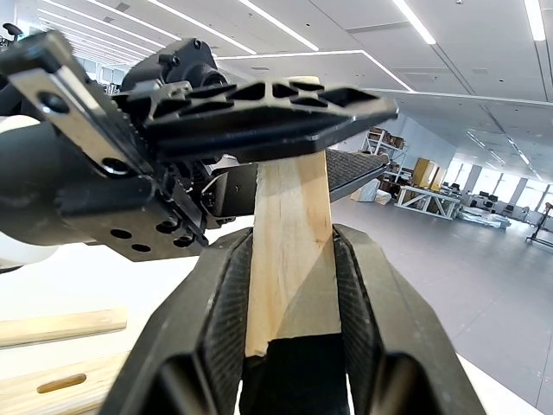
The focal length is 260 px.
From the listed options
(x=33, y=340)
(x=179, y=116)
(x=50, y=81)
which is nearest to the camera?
(x=50, y=81)

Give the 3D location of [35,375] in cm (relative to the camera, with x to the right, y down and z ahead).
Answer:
(-20.1, 12.4, 20.5)

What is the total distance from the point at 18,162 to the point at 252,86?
100mm

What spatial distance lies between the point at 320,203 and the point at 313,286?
3.1cm

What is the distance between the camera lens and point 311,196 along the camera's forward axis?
100mm

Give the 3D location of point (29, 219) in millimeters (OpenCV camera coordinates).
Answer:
(-112, 0, 113)

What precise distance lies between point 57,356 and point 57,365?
0.037ft

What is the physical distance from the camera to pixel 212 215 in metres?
0.145

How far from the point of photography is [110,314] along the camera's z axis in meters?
0.296

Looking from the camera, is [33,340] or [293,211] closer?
[293,211]

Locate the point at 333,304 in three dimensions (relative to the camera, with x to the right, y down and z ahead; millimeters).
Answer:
(15, 29, 90)

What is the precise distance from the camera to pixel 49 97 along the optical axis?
0.066 m

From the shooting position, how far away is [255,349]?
0.085 m

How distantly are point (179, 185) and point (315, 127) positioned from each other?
5.8 cm

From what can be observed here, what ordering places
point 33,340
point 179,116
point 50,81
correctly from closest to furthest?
point 50,81, point 179,116, point 33,340

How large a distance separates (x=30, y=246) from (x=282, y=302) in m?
0.147

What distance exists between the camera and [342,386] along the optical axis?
8.3cm

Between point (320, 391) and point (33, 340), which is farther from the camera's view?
point (33, 340)

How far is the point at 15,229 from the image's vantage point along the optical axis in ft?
0.393

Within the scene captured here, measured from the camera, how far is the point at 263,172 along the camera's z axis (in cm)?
10.4

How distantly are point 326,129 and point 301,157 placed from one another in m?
0.016

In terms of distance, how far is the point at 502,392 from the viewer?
0.329 meters

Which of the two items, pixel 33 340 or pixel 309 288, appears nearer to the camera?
pixel 309 288
